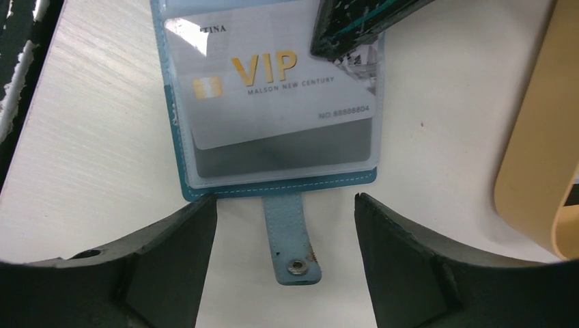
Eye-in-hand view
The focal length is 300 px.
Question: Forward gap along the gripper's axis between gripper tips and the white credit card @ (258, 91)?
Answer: 0.026 m in the pointing direction.

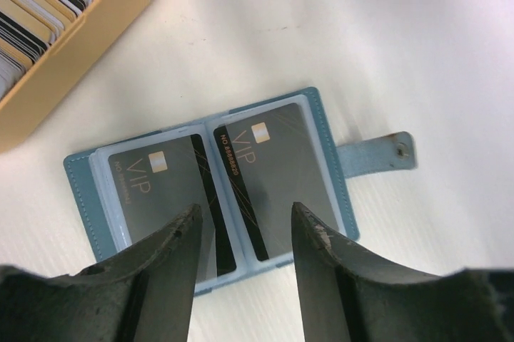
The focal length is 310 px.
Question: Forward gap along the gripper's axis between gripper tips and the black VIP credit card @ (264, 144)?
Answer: 0.050 m in the pointing direction.

